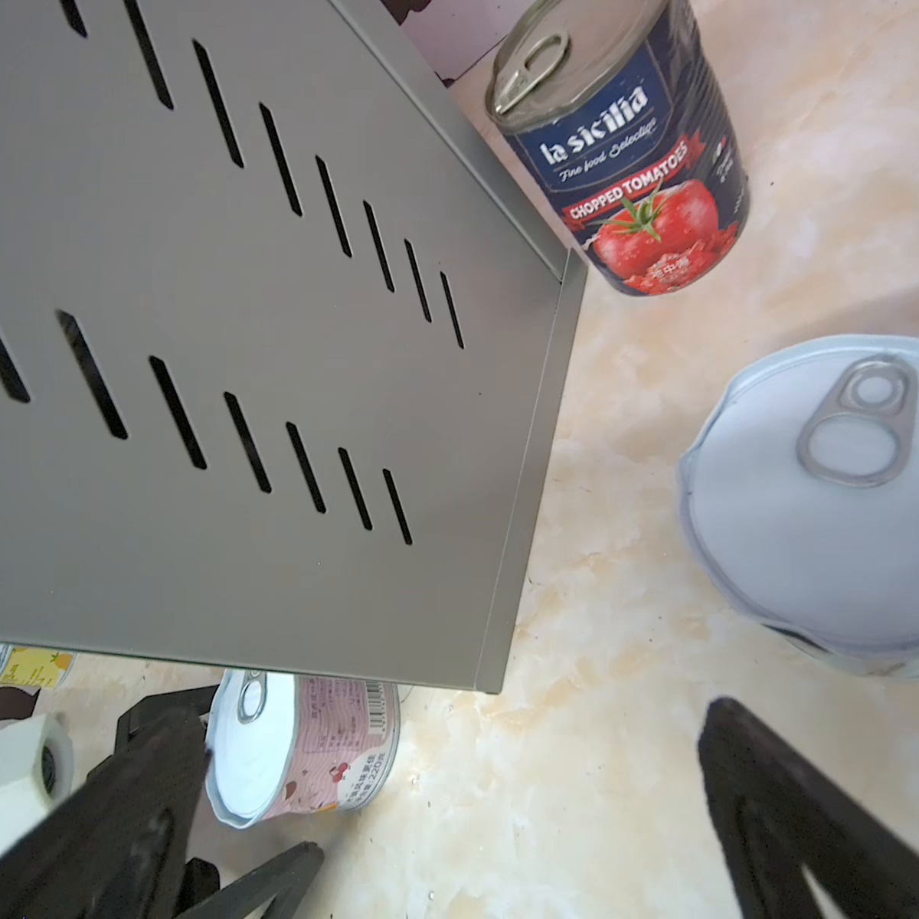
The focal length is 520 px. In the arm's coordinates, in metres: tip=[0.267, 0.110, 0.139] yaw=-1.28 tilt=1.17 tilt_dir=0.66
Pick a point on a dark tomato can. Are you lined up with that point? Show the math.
Dark tomato can: pixel (606, 106)
Where the gripper would land if lowered vertically: (686, 753)
Offset right in the image: about 0.052 m (as if seen from straight overhead; perspective puts the point's pixel left of the landing spot)
Offset up in the image: about 0.171 m
Image right, in the arm's axes = (cos(yaw), sin(yaw)) = (cos(-1.28), sin(-1.28)) = (0.287, -0.958)
Image up, in the arm's axes = (-sin(yaw), cos(yaw)) = (0.958, 0.287)
Move = offset right * image right + offset up * image up = 0.052 * (0.287, -0.958) + 0.171 * (0.958, 0.287) = (0.179, -0.001) m
Goal = tip + move = (0.267, 0.110) + (0.179, -0.001) = (0.446, 0.109) m
Distance to move = sqrt(0.179^2 + (-0.001)^2) = 0.179 m
Lined up (within 0.02 m)? 0.179 >= 0.02, so no
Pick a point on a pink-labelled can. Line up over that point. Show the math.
Pink-labelled can: pixel (299, 735)
Where the gripper would land if lowered vertically: (686, 753)
Offset right in the image: about -0.139 m
Offset up in the image: about 0.009 m
Image right, in the arm's axes = (cos(yaw), sin(yaw)) = (cos(-1.28), sin(-1.28)) = (0.287, -0.958)
Image up, in the arm's axes = (-sin(yaw), cos(yaw)) = (0.958, 0.287)
Move = offset right * image right + offset up * image up = -0.139 * (0.287, -0.958) + 0.009 * (0.958, 0.287) = (-0.031, 0.136) m
Goal = tip + move = (0.267, 0.110) + (-0.031, 0.136) = (0.236, 0.246) m
Distance to move = sqrt((-0.031)^2 + 0.136^2) = 0.139 m
Lined up before moving (within 0.02 m)? 0.139 >= 0.02, so no
